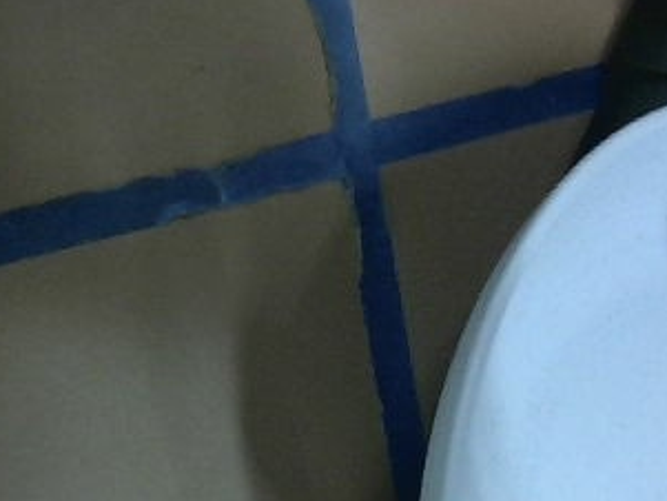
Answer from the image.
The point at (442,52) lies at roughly 22.9 cm from the camera.
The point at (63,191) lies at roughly 19.6 cm from the camera.
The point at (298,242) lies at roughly 21.8 cm from the camera.
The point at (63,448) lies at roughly 20.0 cm from the camera.
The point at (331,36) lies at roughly 21.7 cm from the camera.
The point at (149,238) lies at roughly 20.4 cm from the camera.
